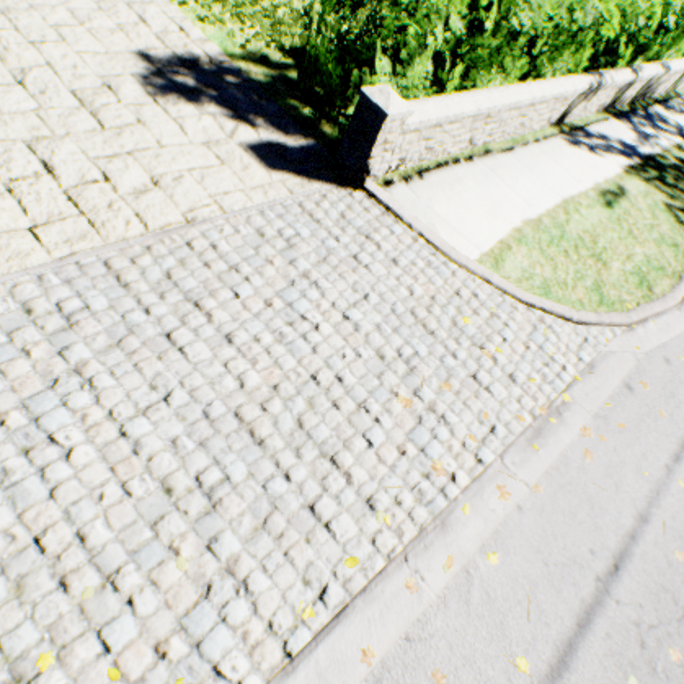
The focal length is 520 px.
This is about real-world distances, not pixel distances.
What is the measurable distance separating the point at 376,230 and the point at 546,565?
11.9 ft

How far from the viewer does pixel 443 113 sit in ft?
20.7

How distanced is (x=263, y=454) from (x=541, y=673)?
7.76 feet

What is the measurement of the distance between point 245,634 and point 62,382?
6.47ft

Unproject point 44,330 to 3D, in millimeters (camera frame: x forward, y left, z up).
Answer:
(3653, 2051, 66)

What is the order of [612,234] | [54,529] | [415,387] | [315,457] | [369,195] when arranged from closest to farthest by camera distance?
[54,529], [315,457], [415,387], [369,195], [612,234]

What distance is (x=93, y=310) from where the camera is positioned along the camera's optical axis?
3.89 m

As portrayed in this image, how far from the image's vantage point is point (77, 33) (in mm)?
6073

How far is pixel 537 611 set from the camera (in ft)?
11.8

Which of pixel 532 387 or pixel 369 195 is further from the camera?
pixel 369 195

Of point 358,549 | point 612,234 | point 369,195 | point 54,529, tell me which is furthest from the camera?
point 612,234

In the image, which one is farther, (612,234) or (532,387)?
(612,234)

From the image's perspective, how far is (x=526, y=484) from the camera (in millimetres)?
4260

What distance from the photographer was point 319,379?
13.6 ft

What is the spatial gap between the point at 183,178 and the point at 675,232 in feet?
24.9

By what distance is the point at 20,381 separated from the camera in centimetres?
336

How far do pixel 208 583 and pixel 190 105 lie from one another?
510 cm

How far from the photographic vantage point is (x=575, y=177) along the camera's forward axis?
27.4ft

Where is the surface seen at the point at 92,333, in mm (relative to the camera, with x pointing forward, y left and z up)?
(3755, 1775, 45)

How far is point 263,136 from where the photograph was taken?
20.1 ft

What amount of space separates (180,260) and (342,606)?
302 centimetres

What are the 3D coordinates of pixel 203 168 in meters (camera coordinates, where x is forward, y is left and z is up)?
(5.38, 1.39, 1.71)

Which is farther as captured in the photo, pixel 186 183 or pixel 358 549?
pixel 186 183
